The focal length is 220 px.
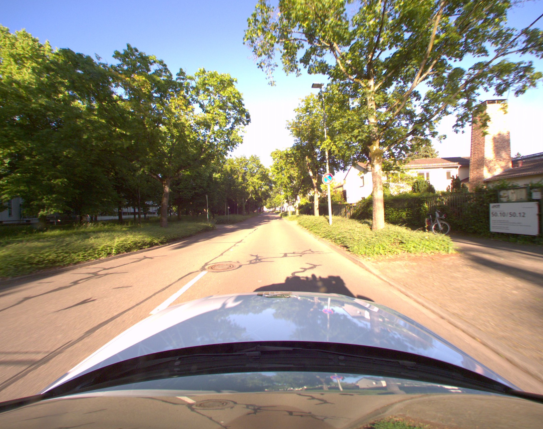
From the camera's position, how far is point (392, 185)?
29.0 metres

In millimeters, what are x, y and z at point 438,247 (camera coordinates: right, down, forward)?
(4771, 942, 6211)

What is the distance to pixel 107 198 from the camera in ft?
61.0

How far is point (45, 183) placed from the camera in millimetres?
14621

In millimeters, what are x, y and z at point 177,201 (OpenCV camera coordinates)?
(-14339, -1940, 32880)

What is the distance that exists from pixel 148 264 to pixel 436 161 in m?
37.5

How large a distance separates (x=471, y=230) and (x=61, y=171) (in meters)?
23.6

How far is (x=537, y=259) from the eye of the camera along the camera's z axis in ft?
16.5

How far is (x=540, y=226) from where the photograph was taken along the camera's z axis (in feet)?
21.0

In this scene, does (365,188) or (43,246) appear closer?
(43,246)

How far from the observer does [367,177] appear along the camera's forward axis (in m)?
29.5

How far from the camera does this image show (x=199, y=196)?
3189cm

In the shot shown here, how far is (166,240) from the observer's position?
39.1 ft

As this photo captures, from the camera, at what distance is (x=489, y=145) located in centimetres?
2503

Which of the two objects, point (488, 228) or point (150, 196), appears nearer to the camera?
point (488, 228)

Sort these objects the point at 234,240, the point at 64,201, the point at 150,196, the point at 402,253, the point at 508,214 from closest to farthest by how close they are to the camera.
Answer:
the point at 402,253 < the point at 508,214 < the point at 234,240 < the point at 64,201 < the point at 150,196

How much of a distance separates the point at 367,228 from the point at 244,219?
30858 mm

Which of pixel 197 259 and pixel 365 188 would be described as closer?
pixel 197 259

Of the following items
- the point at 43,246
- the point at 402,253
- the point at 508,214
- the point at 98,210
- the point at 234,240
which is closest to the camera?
the point at 402,253

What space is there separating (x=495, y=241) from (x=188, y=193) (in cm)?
2917

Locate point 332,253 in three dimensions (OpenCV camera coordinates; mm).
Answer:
(2130, 1332, 7576)

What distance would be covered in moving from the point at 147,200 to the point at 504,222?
31781 millimetres

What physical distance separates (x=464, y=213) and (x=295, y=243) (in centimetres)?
762
